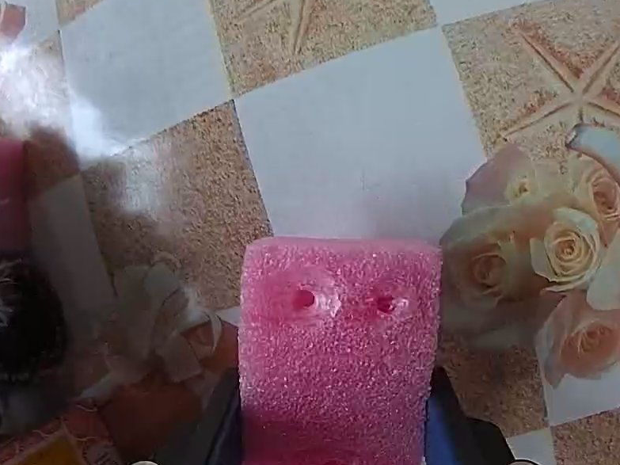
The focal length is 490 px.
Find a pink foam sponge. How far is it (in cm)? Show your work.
Position in the image: (340, 346)
Edge pixels: (238, 376), (429, 381)
Size in the image = sqrt((429 - 238)^2 + (381 - 376)^2) = 191 px
Real size ≈ 4.2 cm
Distance from the camera = focal length * real size / size in the image = 490 * 4.2 / 191 = 10.8 cm
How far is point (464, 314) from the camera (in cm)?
13.7
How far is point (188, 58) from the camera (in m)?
0.15
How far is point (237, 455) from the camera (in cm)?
10.2
